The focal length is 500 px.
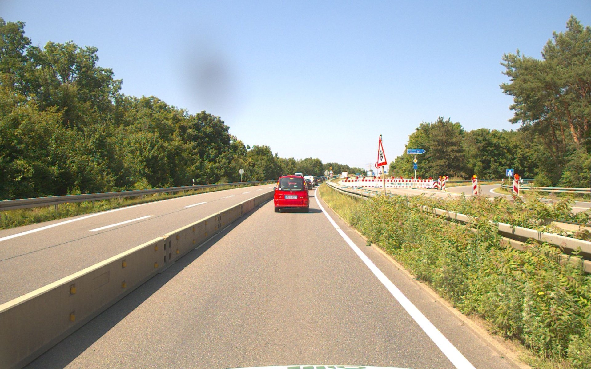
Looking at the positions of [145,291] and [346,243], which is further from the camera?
[346,243]

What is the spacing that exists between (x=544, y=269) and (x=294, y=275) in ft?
13.4

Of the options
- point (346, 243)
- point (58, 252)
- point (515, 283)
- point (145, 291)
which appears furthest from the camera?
point (346, 243)

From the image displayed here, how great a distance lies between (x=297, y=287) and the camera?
7062mm

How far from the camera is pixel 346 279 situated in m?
7.76

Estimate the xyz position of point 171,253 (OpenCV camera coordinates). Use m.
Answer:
(-2.27, 1.21, 8.78)

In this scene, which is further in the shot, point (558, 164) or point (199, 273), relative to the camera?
point (558, 164)

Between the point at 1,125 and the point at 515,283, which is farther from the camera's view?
the point at 1,125

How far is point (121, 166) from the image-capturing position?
124 feet

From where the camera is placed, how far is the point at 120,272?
6143 millimetres

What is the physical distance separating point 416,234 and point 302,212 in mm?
14487

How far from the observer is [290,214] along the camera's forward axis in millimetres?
21720

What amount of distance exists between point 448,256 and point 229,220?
1064cm

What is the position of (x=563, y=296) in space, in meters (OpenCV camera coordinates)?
(2.28, 0.95, 4.30)

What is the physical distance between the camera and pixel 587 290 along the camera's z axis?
4531 millimetres

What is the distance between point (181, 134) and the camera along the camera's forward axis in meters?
67.9

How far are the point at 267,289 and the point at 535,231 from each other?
11.4ft

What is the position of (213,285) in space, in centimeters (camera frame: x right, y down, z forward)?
(-124, 142, 713)

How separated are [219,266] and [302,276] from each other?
5.30 ft

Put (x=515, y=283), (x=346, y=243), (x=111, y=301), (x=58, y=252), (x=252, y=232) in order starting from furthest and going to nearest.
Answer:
(x=252, y=232) → (x=346, y=243) → (x=58, y=252) → (x=111, y=301) → (x=515, y=283)

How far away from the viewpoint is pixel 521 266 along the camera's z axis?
211 inches

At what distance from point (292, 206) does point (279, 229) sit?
708cm

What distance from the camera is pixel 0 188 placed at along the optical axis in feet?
71.6
